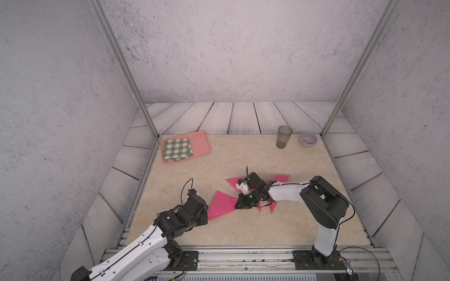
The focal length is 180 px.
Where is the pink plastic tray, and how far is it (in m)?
(200, 141), 1.206 m
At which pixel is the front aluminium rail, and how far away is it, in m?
(211, 260), 0.758 m
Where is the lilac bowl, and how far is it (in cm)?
(307, 139), 116.5 cm
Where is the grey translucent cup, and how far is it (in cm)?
(284, 133), 107.0 cm
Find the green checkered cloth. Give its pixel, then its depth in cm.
(174, 150), 113.9 cm
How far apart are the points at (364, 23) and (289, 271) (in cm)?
111.2
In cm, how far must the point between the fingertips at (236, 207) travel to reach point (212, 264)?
26.4
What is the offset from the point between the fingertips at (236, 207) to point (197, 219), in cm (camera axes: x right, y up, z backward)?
-15.5, 3.2, 22.5
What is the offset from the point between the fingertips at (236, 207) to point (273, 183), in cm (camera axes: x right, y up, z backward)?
14.3, 16.2, 18.8
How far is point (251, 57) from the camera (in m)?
0.894
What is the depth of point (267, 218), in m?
0.866
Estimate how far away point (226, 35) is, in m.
0.817
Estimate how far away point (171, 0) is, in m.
0.722
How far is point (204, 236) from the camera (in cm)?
81.4
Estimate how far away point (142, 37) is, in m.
0.818
